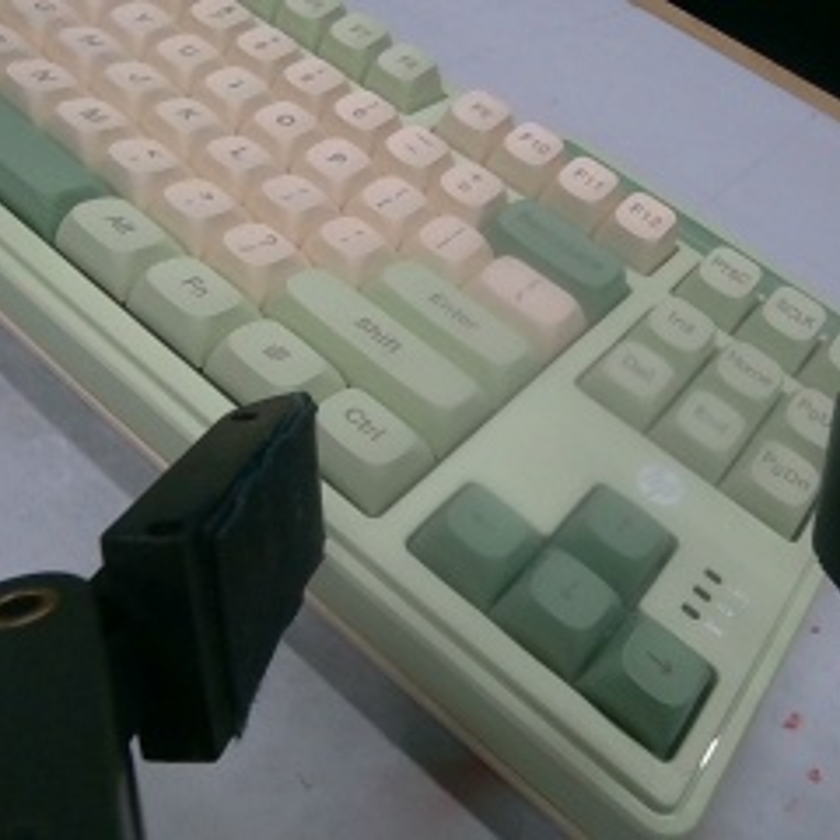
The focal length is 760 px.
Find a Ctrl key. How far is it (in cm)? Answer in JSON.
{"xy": [372, 449], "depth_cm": 14.0}
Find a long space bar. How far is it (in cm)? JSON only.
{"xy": [12, 159], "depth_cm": 16.3}
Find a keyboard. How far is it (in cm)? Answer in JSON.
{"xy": [250, 215], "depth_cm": 17.4}
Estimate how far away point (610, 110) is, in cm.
32.9
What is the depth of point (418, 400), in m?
0.150
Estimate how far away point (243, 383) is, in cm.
14.6
